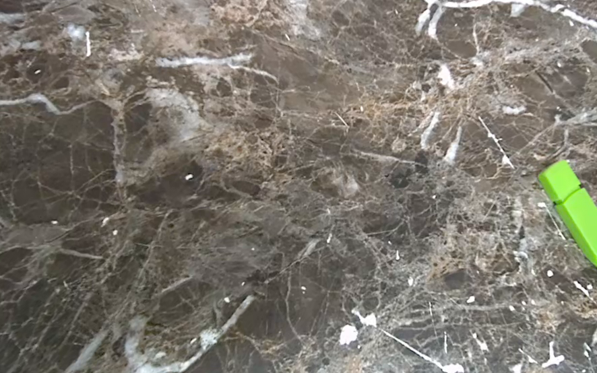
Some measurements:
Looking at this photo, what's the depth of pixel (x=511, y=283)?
23.5 centimeters.
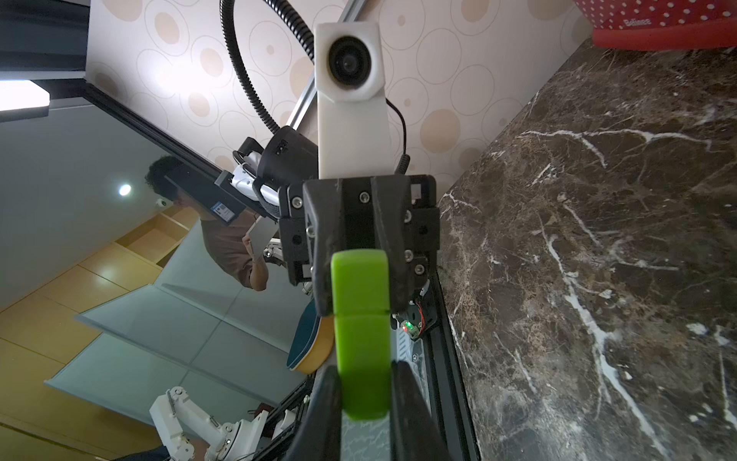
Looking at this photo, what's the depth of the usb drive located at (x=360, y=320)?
8.5 centimeters.
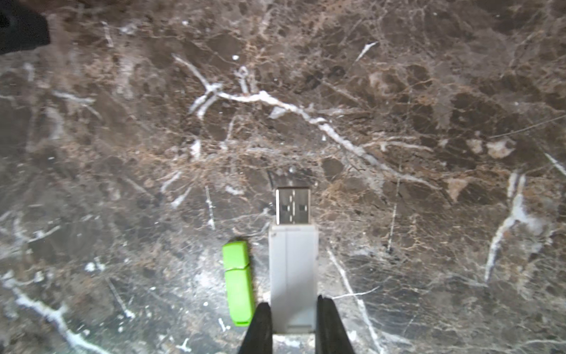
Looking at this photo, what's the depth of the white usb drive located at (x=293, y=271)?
9.2 centimeters.
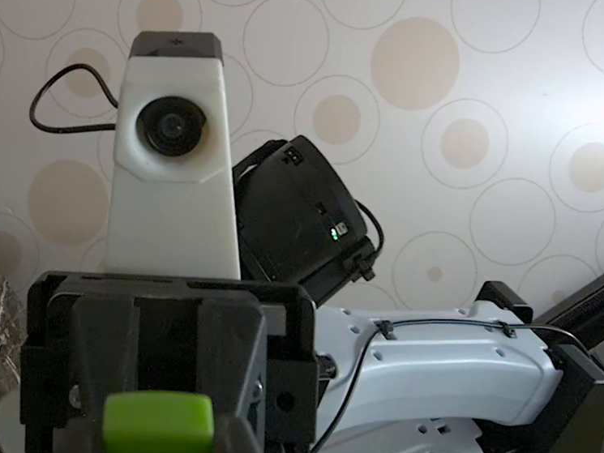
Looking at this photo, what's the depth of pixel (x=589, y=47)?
74.7 centimeters.
